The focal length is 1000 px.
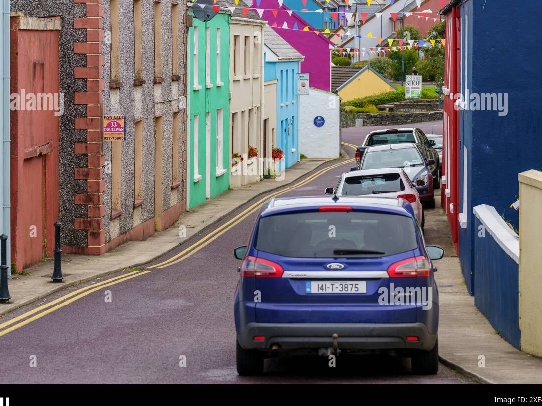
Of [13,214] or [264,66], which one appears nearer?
[13,214]

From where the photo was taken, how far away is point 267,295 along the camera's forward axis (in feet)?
29.0

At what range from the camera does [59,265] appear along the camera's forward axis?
18.0 metres

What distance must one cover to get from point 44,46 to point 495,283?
1180 centimetres

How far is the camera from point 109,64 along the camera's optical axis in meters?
23.1

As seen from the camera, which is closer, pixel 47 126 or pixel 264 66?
pixel 47 126

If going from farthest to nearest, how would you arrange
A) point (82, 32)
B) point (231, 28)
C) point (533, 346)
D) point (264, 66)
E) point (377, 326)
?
point (264, 66) > point (231, 28) > point (82, 32) > point (533, 346) > point (377, 326)

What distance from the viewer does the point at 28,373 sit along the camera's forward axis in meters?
9.99

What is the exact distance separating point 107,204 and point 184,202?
8.62m

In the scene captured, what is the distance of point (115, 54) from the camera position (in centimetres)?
2341

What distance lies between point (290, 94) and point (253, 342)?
45.3 meters

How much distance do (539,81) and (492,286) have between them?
15.0ft

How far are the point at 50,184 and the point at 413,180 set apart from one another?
10035 mm

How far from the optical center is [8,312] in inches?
578

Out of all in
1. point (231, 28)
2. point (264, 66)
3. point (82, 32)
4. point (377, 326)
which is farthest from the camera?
point (264, 66)

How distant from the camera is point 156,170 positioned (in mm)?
27952

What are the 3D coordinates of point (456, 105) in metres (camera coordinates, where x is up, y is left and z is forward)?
(1.91, -3.64, 19.65)

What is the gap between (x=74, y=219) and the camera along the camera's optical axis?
73.3ft

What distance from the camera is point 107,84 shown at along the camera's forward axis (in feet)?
74.7

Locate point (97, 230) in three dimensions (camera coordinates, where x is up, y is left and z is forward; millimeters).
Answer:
(-617, 3873, 22274)

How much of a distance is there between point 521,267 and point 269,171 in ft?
113

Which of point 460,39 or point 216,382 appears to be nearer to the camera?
point 216,382

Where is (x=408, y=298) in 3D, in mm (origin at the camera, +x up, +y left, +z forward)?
(-831, -1196, 8746)
